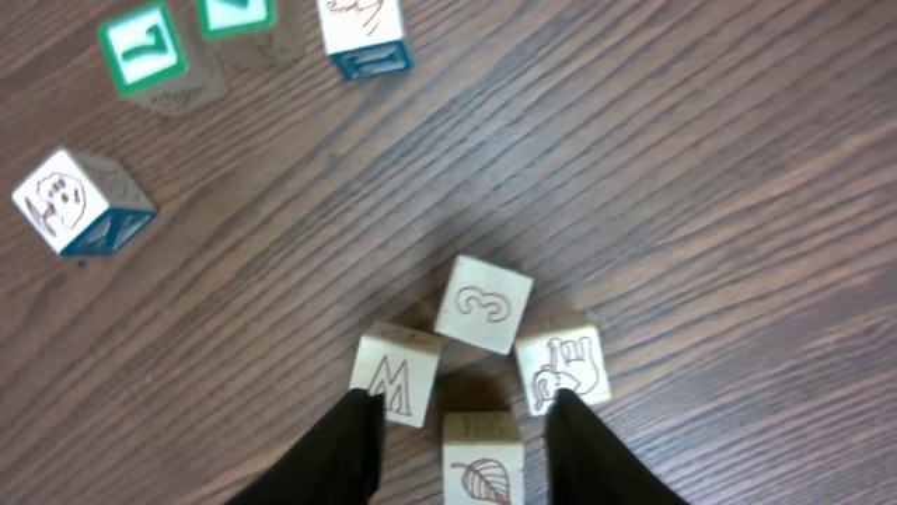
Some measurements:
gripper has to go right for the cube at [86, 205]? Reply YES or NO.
NO
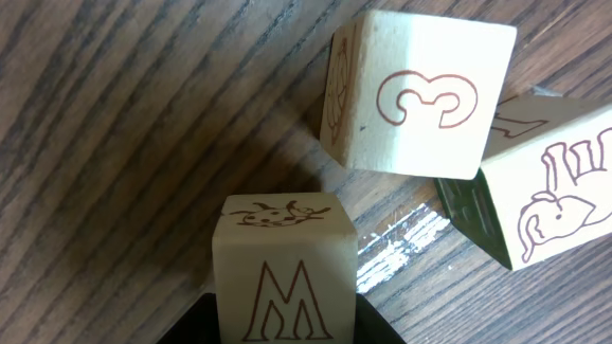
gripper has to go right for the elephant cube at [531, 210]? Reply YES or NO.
YES
